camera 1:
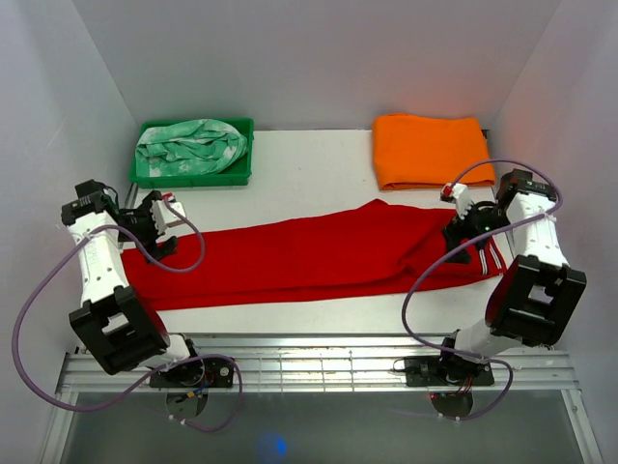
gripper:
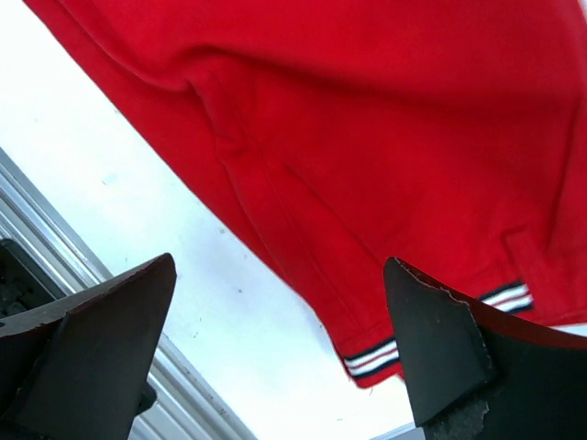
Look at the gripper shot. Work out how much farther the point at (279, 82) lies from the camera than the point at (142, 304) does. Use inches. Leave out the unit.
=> 4.1
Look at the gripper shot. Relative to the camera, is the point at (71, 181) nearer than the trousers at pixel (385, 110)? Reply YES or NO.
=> NO.
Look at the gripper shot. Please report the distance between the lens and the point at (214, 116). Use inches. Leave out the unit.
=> 9.0
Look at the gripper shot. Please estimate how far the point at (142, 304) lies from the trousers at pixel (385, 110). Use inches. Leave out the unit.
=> 6.8
